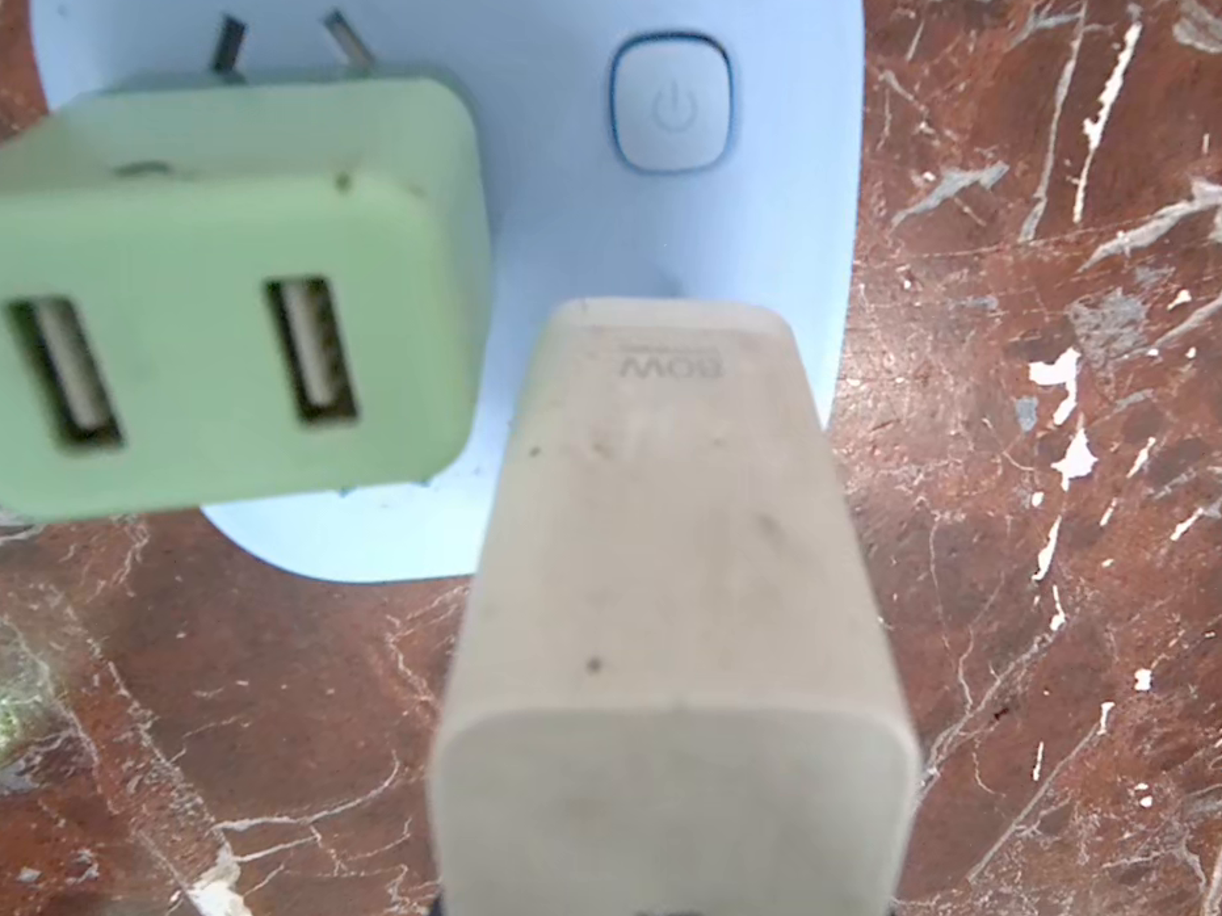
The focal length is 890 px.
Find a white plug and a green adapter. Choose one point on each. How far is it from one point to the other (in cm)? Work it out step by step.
White plug: pixel (674, 749), depth ≈ 5.4 cm
Green adapter: pixel (184, 295), depth ≈ 6.6 cm
Gap across the image ≈ 4.6 cm
Depth gap = 6.6 − 5.4 = 1.2 cm
Total distance = √(gap across the image² + depth gap²) = √(4.6² + 1.2²) = 4.8 cm
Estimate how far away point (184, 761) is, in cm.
18.9
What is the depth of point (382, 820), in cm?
21.0
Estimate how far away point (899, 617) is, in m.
0.210
